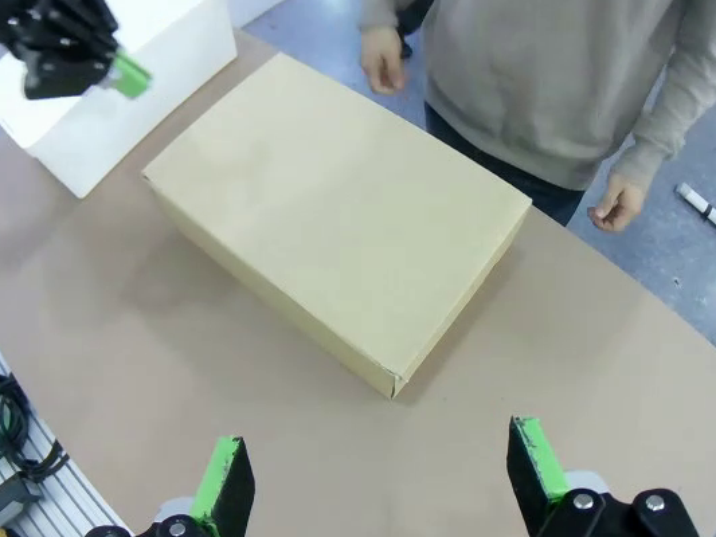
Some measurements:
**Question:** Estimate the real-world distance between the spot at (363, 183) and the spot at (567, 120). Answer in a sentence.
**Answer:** The distance is about 0.320 m.

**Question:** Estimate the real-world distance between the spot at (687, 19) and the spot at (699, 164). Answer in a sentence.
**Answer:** The distance is about 1.595 m.

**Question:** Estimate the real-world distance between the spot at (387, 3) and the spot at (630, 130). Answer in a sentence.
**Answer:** The distance is about 0.395 m.

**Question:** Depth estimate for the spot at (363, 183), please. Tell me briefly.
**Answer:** Looks like 0.456 m.

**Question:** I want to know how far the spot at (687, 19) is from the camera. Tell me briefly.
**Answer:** About 0.428 m.

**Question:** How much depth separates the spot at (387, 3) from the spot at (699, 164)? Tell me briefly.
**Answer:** Just about 1.006 m.

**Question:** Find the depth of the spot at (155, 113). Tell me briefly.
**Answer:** Around 0.638 m.

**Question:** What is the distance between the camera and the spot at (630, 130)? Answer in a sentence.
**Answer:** It's 0.600 m away.

